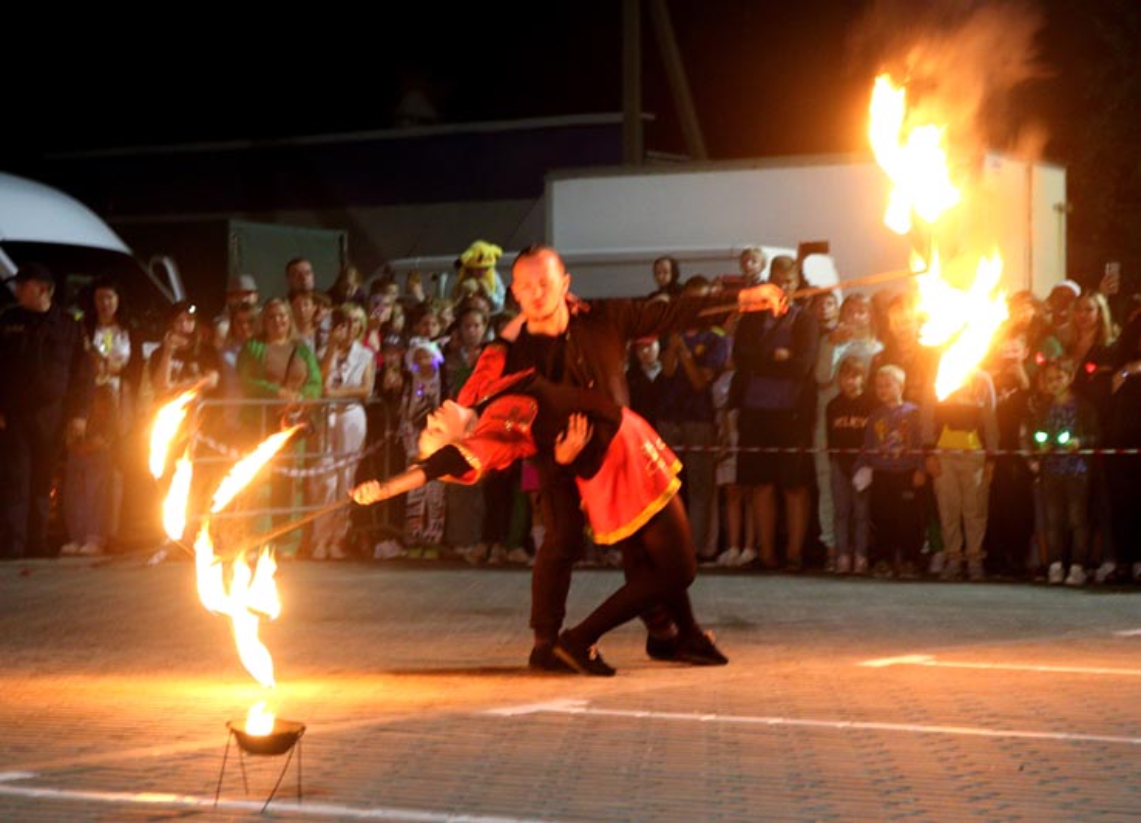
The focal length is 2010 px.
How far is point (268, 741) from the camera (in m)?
6.363
